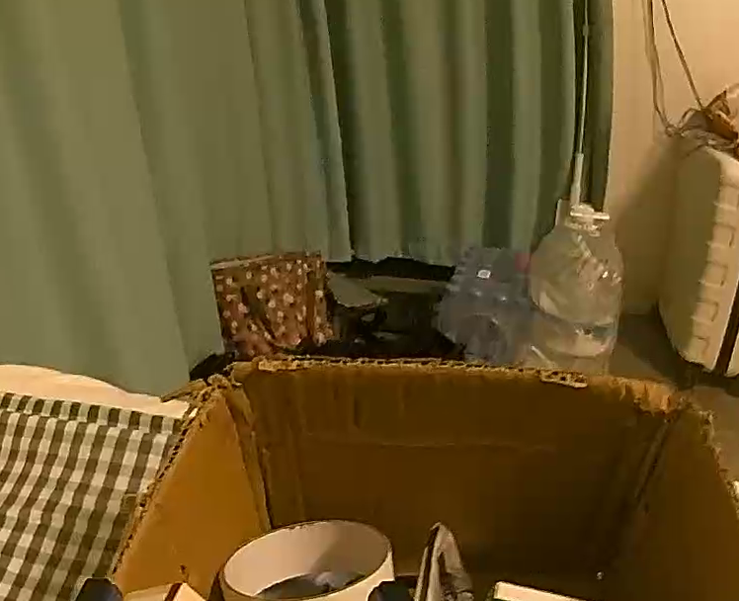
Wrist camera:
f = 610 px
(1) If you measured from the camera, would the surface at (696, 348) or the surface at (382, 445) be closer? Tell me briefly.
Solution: the surface at (382, 445)
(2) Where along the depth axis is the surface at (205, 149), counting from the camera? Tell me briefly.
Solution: It's about 50.7 inches away.
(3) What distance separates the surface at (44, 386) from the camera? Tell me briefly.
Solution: About 17.4 inches.
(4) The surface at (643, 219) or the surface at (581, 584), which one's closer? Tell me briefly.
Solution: Closer: the surface at (581, 584)
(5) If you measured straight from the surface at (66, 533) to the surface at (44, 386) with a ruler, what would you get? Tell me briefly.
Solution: It's about 6.4 inches.
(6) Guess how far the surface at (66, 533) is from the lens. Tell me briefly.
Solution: I'd estimate 12.6 inches.
